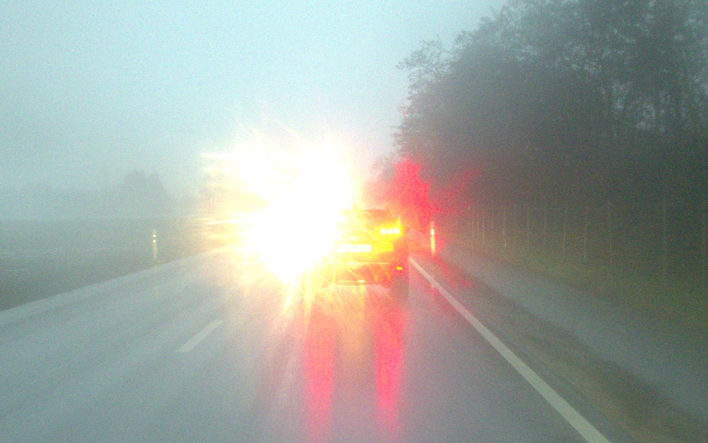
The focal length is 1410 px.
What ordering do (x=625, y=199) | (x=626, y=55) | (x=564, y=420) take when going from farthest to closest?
(x=625, y=199) > (x=626, y=55) > (x=564, y=420)

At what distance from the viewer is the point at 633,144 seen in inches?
1663

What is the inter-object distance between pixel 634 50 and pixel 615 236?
5224 mm

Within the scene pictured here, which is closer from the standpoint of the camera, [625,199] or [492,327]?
[492,327]

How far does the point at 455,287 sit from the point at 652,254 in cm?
1538

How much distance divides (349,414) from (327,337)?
4.07 feet

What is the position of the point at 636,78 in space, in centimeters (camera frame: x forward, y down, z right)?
(3850, -387, 769)

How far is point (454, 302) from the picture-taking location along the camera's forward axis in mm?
21760

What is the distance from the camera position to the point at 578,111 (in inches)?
1481

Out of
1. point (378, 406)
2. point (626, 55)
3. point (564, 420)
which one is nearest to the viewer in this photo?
point (564, 420)

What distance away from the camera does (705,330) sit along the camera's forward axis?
20.0 meters

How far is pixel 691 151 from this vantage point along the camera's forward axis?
32531 millimetres

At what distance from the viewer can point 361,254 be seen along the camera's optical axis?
71.3ft

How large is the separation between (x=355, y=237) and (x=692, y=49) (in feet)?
64.3

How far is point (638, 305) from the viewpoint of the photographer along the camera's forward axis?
82.5ft

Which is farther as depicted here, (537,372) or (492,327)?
(492,327)

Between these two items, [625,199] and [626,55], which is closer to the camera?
[626,55]

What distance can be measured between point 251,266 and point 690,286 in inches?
391

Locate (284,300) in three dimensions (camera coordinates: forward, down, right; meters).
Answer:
(21.66, 1.20, -1.07)

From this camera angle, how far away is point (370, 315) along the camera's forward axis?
21.8m

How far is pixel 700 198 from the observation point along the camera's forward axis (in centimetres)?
3267

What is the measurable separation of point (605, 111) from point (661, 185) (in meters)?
2.57

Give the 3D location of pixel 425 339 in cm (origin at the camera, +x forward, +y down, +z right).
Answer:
(2173, 180, 110)
